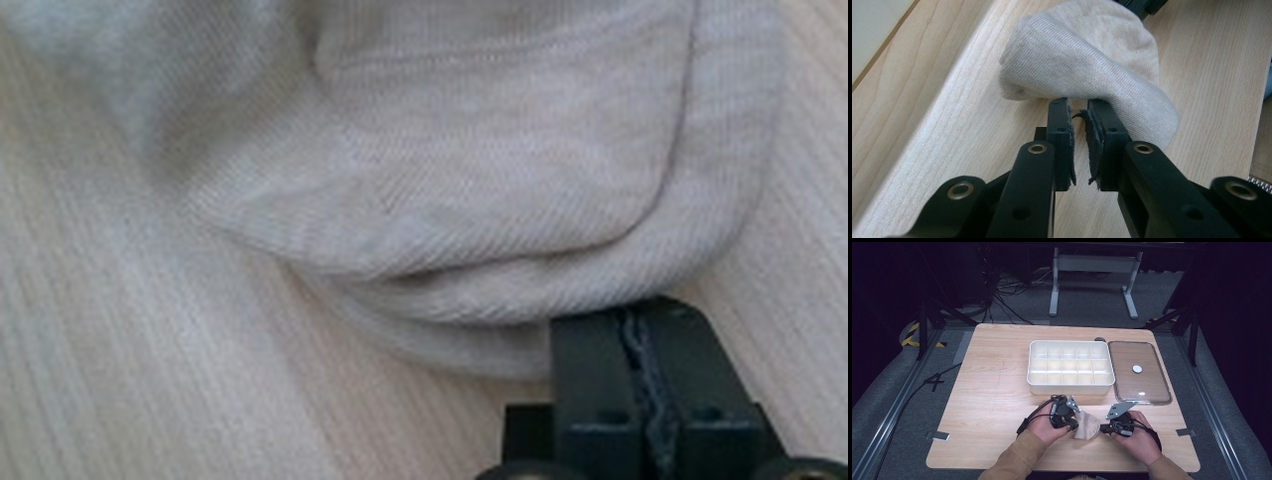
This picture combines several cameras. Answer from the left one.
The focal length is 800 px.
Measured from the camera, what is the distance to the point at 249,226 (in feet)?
0.300

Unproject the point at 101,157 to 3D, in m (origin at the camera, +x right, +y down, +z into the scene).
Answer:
(-0.050, -0.013, 0.138)

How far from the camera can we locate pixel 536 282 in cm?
8.3

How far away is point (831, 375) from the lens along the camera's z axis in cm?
10.4

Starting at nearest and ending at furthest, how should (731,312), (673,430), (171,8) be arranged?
(673,430) → (171,8) → (731,312)

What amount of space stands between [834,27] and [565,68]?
62mm

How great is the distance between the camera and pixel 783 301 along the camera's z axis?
10.9 cm

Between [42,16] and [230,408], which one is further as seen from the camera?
[230,408]

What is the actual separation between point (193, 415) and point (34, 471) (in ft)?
0.077

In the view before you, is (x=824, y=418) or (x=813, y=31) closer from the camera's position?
(x=824, y=418)

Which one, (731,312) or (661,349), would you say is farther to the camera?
(731,312)

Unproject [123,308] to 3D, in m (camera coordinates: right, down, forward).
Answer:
(-0.044, 0.011, 0.127)

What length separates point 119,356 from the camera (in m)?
0.125

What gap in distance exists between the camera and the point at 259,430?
0.117 metres

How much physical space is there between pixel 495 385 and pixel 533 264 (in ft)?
0.102

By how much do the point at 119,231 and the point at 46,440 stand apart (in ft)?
0.107

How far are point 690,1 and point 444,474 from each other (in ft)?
0.223

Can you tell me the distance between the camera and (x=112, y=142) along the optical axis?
5.46 inches

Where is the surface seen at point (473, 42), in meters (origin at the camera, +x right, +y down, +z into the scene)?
(0.006, -0.022, 0.093)

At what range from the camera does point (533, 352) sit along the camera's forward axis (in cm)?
9.5

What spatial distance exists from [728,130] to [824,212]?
1.58 inches

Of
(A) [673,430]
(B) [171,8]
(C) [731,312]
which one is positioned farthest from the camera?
(C) [731,312]

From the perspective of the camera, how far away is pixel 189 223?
0.131m
